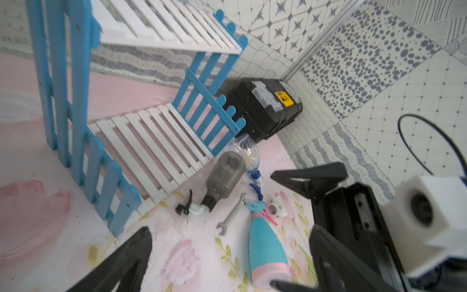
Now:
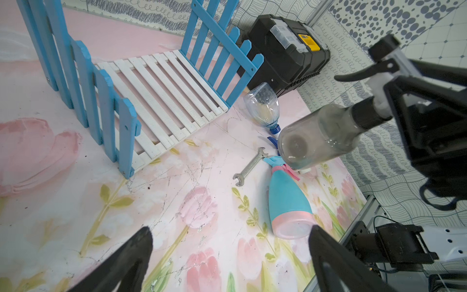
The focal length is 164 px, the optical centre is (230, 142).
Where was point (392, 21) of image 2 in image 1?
[348, 86]
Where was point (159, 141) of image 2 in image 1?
[148, 195]
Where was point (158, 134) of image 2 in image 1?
[148, 188]
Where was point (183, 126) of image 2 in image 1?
[172, 178]
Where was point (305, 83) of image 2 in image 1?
[282, 128]
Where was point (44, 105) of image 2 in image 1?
[40, 166]
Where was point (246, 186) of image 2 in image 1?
[228, 234]
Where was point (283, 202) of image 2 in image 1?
[262, 252]
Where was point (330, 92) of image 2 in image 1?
[304, 137]
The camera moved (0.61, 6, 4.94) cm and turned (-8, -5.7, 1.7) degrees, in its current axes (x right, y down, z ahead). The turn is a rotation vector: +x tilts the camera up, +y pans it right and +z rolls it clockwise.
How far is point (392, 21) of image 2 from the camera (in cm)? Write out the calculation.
Match in image 1: (348, 86)
Lens distortion: small, but non-square pixels can throw off triangulation
Depth ≈ 56.7 cm
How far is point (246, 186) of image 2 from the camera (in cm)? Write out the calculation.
Match in image 1: (228, 234)
Lens distortion: small, but non-square pixels can throw off triangulation
Depth ≈ 38.4 cm
